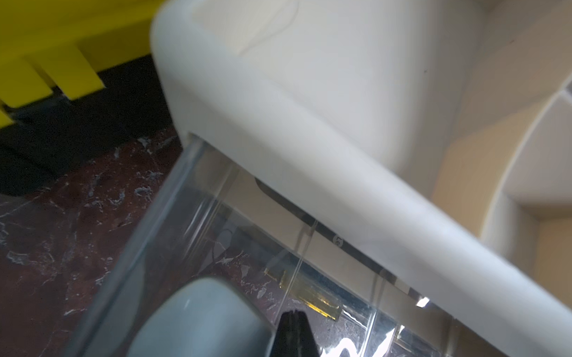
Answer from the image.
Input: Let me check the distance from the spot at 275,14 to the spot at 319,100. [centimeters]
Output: The distance is about 3.1 centimeters.
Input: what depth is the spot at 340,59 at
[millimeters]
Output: Around 85 millimeters.
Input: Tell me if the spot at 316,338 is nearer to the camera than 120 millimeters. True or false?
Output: False.
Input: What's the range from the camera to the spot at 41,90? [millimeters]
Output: Around 147 millimeters.
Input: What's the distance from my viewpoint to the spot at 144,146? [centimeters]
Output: It's 28.8 centimeters away.
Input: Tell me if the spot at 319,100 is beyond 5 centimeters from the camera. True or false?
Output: True.
